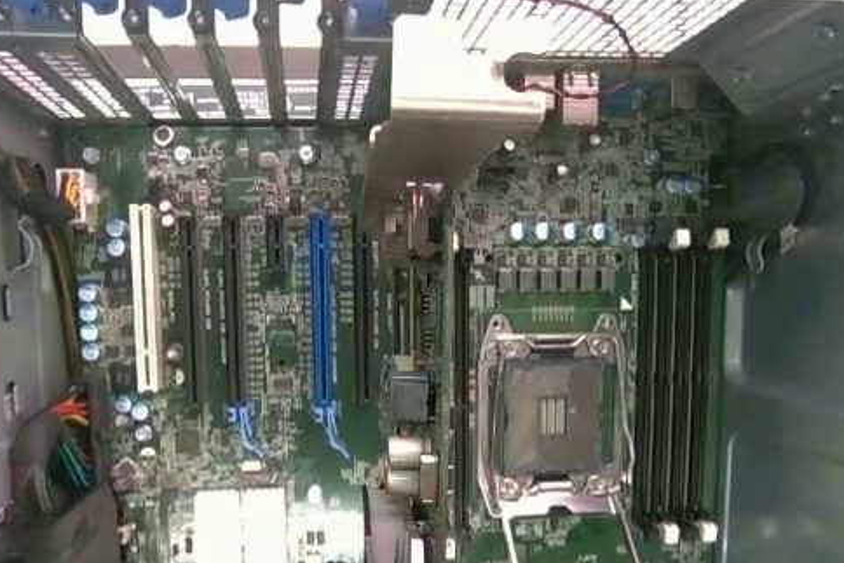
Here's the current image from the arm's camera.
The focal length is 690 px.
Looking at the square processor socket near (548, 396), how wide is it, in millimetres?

Looks like 53 mm.

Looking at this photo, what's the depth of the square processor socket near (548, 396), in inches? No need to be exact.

14 in or so.

